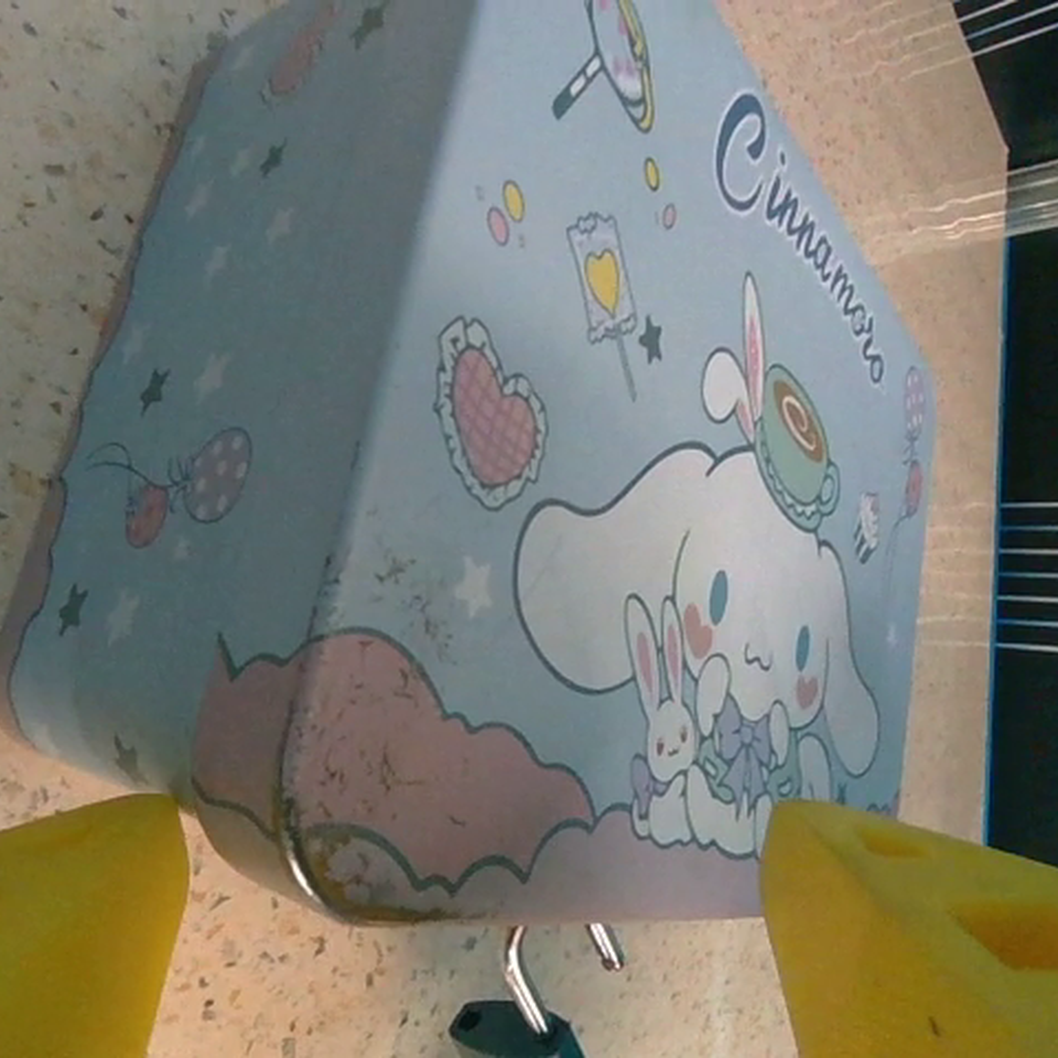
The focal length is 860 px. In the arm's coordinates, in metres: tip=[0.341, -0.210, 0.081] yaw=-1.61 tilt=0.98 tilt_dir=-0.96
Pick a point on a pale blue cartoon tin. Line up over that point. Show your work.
Pale blue cartoon tin: pixel (594, 441)
Where the gripper would land: (472, 843)
Offset right in the picture ≈ 0.017 m
Offset up in the picture ≈ 0.046 m
Picture right, in the arm's axes = (cos(yaw), sin(yaw)) = (cos(-1.61), sin(-1.61)) = (-0.039, -0.999)
Picture up, in the arm's axes = (-sin(yaw), cos(yaw)) = (0.999, -0.039)
Move = offset right × picture right + offset up × picture up = 0.017 × (-0.039, -0.999) + 0.046 × (0.999, -0.039) = (0.045, -0.019) m
Goal = tip + move = (0.341, -0.210) + (0.045, -0.019) = (0.386, -0.229) m
Distance to move = √(0.045² + (-0.019)²) = 0.049 m
Lined up already (within 0.02 m)? 0.049 ≥ 0.02, so no
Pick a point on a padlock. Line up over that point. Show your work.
Padlock: pixel (516, 1026)
Where the gripper would land: (472, 843)
Offset right in the picture ≈ 0.051 m
Offset up in the picture ≈ -0.050 m
Picture right, in the arm's axes = (cos(yaw), sin(yaw)) = (cos(-1.61), sin(-1.61)) = (-0.039, -0.999)
Picture up, in the arm's axes = (-sin(yaw), cos(yaw)) = (0.999, -0.039)
Move = offset right × picture right + offset up × picture up = 0.051 × (-0.039, -0.999) + (-0.050) × (0.999, -0.039) = (-0.052, -0.049) m
Goal = tip + move = (0.341, -0.210) + (-0.052, -0.049) = (0.289, -0.259) m
Distance to move = √((-0.052)² + (-0.049)²) = 0.071 m
Lined up already (within 0.02 m)? 0.071 ≥ 0.02, so no
